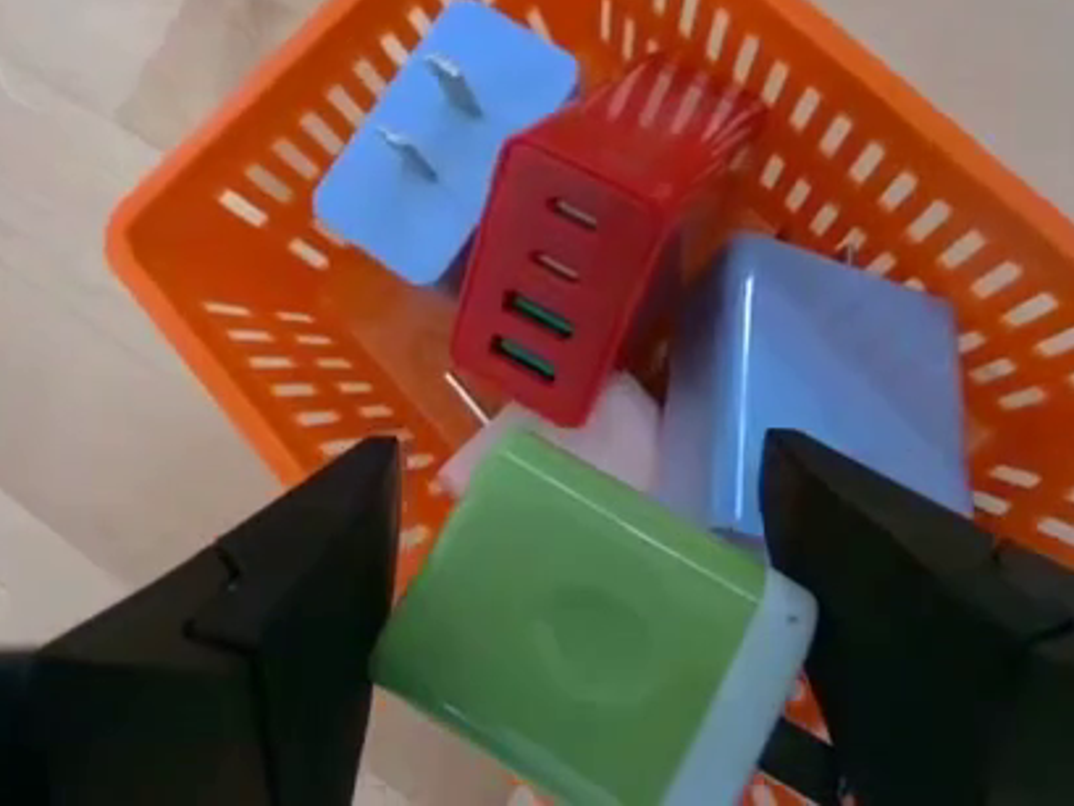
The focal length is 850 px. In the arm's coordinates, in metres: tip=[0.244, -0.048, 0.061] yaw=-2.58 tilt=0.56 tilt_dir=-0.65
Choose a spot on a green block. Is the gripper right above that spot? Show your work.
Green block: pixel (565, 597)
Where the gripper would land: (592, 475)
Offset right in the picture ≈ 0.002 m
Offset up in the picture ≈ -0.010 m
Picture right, in the arm's axes = (cos(yaw), sin(yaw)) = (cos(-2.58), sin(-2.58)) = (-0.846, -0.533)
Picture up, in the arm's axes = (-sin(yaw), cos(yaw)) = (0.533, -0.846)
Move = offset right × picture right + offset up × picture up = 0.002 × (-0.846, -0.533) + (-0.010) × (0.533, -0.846) = (-0.007, 0.007) m
New position = tip + move = (0.244, -0.048) + (-0.007, 0.007) = (0.237, -0.041) m
Length of the move = √((-0.007)² + 0.007²) = 0.010 m
Lined up (within 0.02 m)? 0.010 < 0.02, so yes
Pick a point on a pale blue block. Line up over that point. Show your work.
Pale blue block: pixel (812, 397)
Where the gripper would land: (592, 475)
Offset right in the picture ≈ 0.029 m
Offset up in the picture ≈ 0.011 m
Picture right, in the arm's axes = (cos(yaw), sin(yaw)) = (cos(-2.58), sin(-2.58)) = (-0.846, -0.533)
Picture up, in the arm's axes = (-sin(yaw), cos(yaw)) = (0.533, -0.846)
Move = offset right × picture right + offset up × picture up = 0.029 × (-0.846, -0.533) + 0.011 × (0.533, -0.846) = (-0.019, -0.025) m
New position = tip + move = (0.244, -0.048) + (-0.019, -0.025) = (0.225, -0.073) m
Length of the move = √((-0.019)² + (-0.025)²) = 0.031 m
Already lined up (within 0.02 m)? 0.031 ≥ 0.02, so no
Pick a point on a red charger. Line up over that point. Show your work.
Red charger: pixel (576, 229)
Where the gripper would land: (592, 475)
Offset right in the picture ≈ -0.002 m
Offset up in the picture ≈ 0.034 m
Picture right, in the arm's axes = (cos(yaw), sin(yaw)) = (cos(-2.58), sin(-2.58)) = (-0.846, -0.533)
Picture up, in the arm's axes = (-sin(yaw), cos(yaw)) = (0.533, -0.846)
Move = offset right × picture right + offset up × picture up = -0.002 × (-0.846, -0.533) + 0.034 × (0.533, -0.846) = (0.020, -0.028) m
New position = tip + move = (0.244, -0.048) + (0.020, -0.028) = (0.264, -0.076) m
Length of the move = √(0.020² + (-0.028)²) = 0.034 m
Already lined up (within 0.02 m)? 0.034 ≥ 0.02, so no
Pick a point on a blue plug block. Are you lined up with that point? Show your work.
Blue plug block: pixel (434, 111)
Where the gripper would land: (592, 475)
Offset right in the picture ≈ -0.027 m
Offset up in the picture ≈ 0.060 m
Picture right, in the arm's axes = (cos(yaw), sin(yaw)) = (cos(-2.58), sin(-2.58)) = (-0.846, -0.533)
Picture up, in the arm's axes = (-sin(yaw), cos(yaw)) = (0.533, -0.846)
Move = offset right × picture right + offset up × picture up = -0.027 × (-0.846, -0.533) + 0.060 × (0.533, -0.846) = (0.055, -0.036) m
New position = tip + move = (0.244, -0.048) + (0.055, -0.036) = (0.299, -0.084) m
Length of the move = √(0.055² + (-0.036)²) = 0.066 m
Lined up (within 0.02 m)? 0.066 ≥ 0.02, so no
